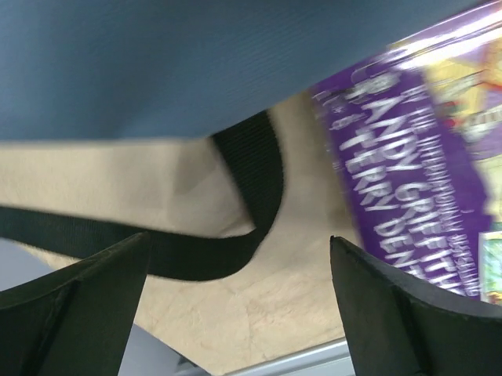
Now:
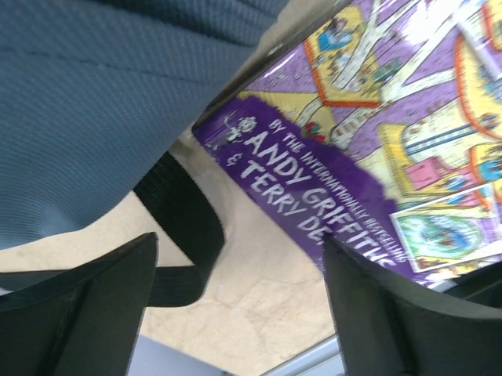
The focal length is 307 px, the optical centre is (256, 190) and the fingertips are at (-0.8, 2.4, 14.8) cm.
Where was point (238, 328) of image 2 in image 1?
[230, 318]
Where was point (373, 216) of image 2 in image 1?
[466, 232]
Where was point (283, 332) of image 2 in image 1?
[278, 330]
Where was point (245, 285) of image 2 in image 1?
[262, 272]
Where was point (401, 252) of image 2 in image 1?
[476, 284]
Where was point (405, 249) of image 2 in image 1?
[480, 280]
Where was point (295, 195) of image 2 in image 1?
[390, 186]
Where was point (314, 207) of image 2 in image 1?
[404, 206]
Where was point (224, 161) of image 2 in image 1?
[328, 123]
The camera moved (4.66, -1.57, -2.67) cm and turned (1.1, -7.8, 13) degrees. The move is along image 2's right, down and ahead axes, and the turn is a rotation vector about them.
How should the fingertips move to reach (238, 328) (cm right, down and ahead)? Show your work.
In image 1: (230, 318)
Lens distortion: small
With the camera's turn undone = (230, 318) rotated by (-1.1, 7.8, -13) degrees = (302, 323)
Parallax in x = 302 - 238 = 64 px
Pixels from centre = 302 - 256 = 46 px
Depth = (focal length * move right - pixels from centre * move ahead) / parallax = (307 * 4.66 - 46 * (-2.67)) / 64 = (1430.62 - (-122.82)) / 64 = 1553.44 / 64 = 24.3 cm
Right of the camera = (x - centre x) * depth / focal length = (238 - 256) * 24.3 / 307 = -1.4 cm
Down from the camera = (y - centre y) * depth / focal length = (328 - 190) * 24.3 / 307 = 10.9 cm
From the fingertips = (right, down, depth) - fingertips = (-1.4, 10.9, 24.3) - (-0.8, 2.4, 14.8) = (-0.6, 8.5, 9.5) cm
Between the fingers? no
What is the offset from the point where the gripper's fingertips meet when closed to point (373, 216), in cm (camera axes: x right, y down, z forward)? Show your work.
In image 1: (466, 232)
Lens distortion: small
With the camera's turn undone = (466, 232) rotated by (-1.1, 7.8, -13) degrees = (540, 184)
Parallax in x = 540 - 373 = 167 px
Pixels from centre = 540 - 256 = 284 px
Depth = (focal length * move right - pixels from centre * move ahead) / parallax = (307 * 4.66 - 284 * (-2.67)) / 167 = (1430.62 - (-758.28)) / 167 = 2188.9 / 167 = 13.1 cm
Right of the camera = (x - centre x) * depth / focal length = (373 - 256) * 13.1 / 307 = 5.0 cm
Down from the camera = (y - centre y) * depth / focal length = (216 - 190) * 13.1 / 307 = 1.1 cm
From the fingertips = (right, down, depth) - fingertips = (5.0, 1.1, 13.1) - (-0.8, 2.4, 14.8) = (5.8, -1.3, -1.7) cm
Between the fingers? no
